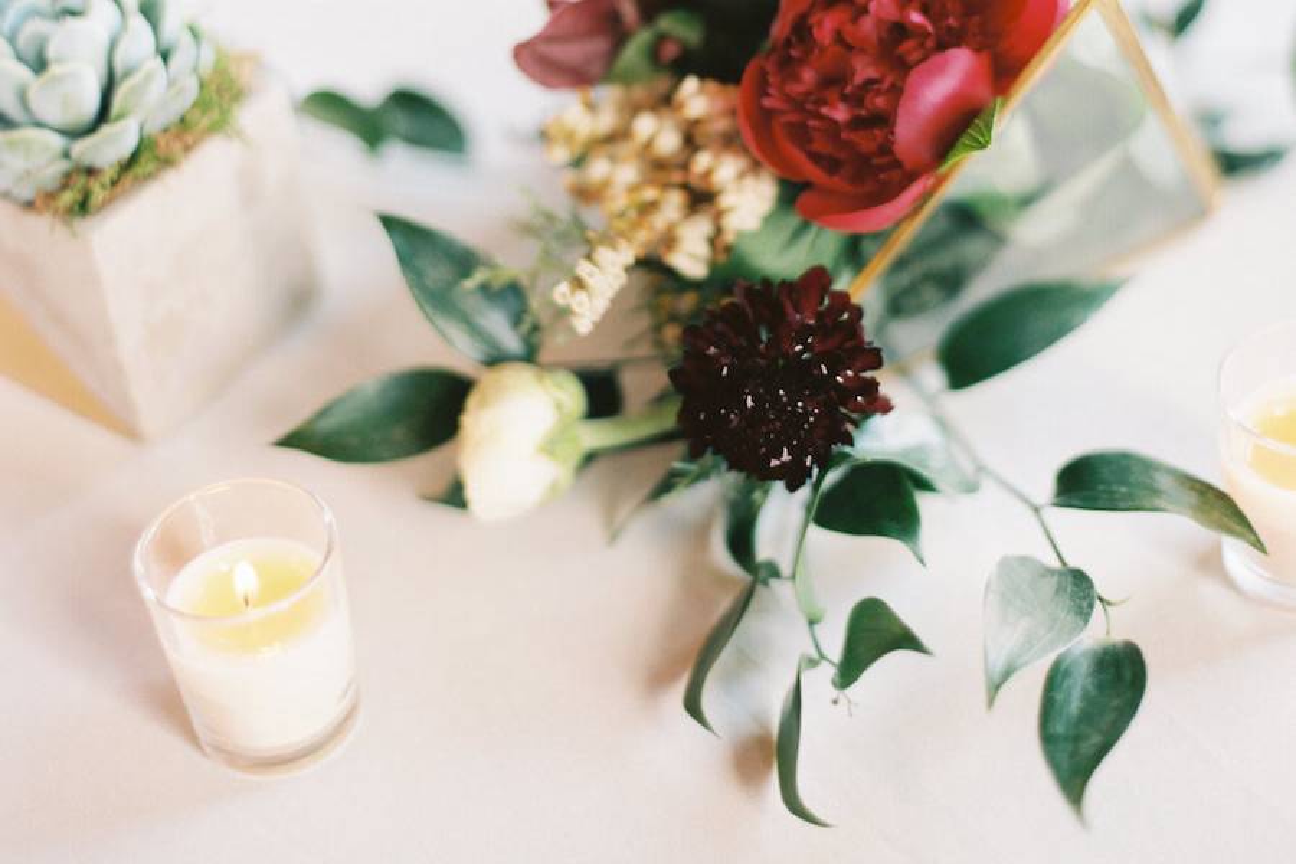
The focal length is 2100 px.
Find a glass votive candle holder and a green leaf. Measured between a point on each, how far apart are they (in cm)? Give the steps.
Glass votive candle holder: at (252, 621), depth ≈ 49.0 cm
Green leaf: at (1149, 493), depth ≈ 53.8 cm
Difference across the image ≈ 22.3 cm
Depth difference = 53.8 - 49.0 = 4.8 cm
Total distance = sqrt(difference across the image^2 + depth difference^2) = sqrt(22.3^2 + 4.8^2) = 22.8 cm
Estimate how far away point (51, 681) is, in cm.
53.9
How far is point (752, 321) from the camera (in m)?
0.527
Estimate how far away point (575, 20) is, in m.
0.575
